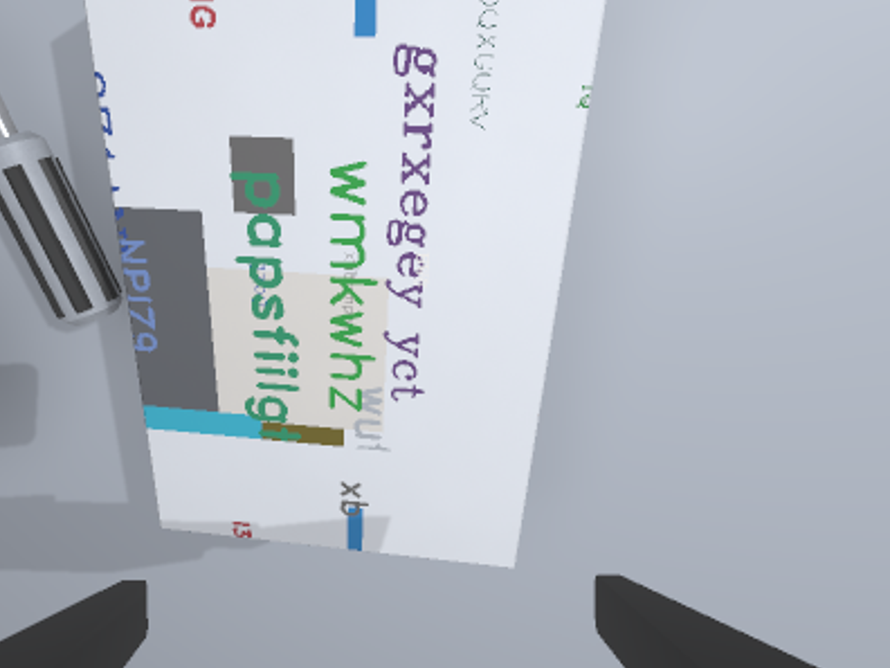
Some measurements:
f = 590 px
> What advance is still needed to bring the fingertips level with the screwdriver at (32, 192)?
2.9 in from the fingertips.
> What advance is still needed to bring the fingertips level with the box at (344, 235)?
1.7 in from the fingertips.
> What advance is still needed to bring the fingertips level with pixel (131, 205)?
2.0 in from the fingertips.
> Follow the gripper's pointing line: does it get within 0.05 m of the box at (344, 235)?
no
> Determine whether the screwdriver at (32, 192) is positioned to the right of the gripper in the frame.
no
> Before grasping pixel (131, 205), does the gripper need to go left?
yes
